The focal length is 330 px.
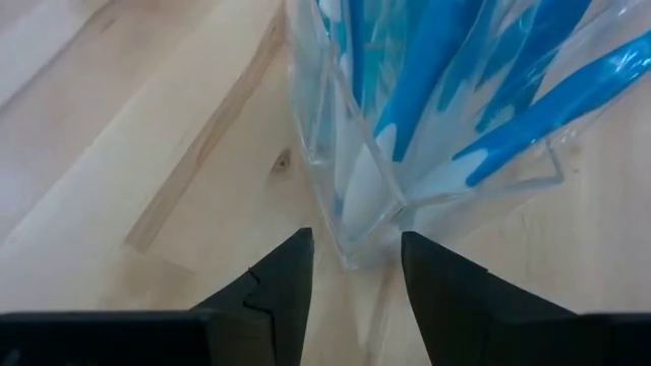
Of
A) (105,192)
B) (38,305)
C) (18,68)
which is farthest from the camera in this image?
(18,68)

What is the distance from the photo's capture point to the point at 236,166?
0.168 meters

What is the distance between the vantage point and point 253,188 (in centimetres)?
16.4

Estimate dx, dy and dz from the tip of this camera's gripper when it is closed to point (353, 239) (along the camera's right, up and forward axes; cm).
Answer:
(0.2, -0.6, 4.5)

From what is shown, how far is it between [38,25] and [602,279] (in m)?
0.343

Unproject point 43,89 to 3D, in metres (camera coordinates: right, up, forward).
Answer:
(-0.152, 0.051, 0.174)

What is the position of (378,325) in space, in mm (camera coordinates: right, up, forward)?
(22, -61, 144)

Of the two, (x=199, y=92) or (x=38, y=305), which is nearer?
(x=38, y=305)

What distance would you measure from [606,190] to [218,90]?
23.6 cm

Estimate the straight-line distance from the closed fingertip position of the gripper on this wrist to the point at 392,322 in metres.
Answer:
0.057

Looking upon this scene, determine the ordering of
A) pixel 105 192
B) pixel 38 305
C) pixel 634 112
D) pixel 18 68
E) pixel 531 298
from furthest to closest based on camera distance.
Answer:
pixel 634 112 > pixel 18 68 > pixel 105 192 > pixel 38 305 > pixel 531 298

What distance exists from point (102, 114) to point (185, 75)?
4.8 centimetres

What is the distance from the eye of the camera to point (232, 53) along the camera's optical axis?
7.96 inches

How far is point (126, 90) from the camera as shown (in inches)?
7.10

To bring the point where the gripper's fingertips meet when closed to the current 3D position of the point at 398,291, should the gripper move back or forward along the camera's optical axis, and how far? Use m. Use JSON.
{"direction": "forward", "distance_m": 0.042}

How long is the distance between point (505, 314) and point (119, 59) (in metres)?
0.223

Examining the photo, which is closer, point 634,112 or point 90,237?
point 90,237

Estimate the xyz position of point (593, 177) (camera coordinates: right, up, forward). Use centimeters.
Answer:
(16.0, 0.5, 19.7)

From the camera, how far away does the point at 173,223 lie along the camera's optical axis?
15.1cm

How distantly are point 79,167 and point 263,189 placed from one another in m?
0.089

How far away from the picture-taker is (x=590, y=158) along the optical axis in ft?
0.667

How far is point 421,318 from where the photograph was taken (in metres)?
0.089

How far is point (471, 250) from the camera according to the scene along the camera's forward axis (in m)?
0.165

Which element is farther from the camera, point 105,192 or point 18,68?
point 18,68

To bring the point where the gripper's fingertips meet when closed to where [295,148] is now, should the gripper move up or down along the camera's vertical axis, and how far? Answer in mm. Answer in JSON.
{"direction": "up", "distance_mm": 39}

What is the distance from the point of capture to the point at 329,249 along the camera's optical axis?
156 mm
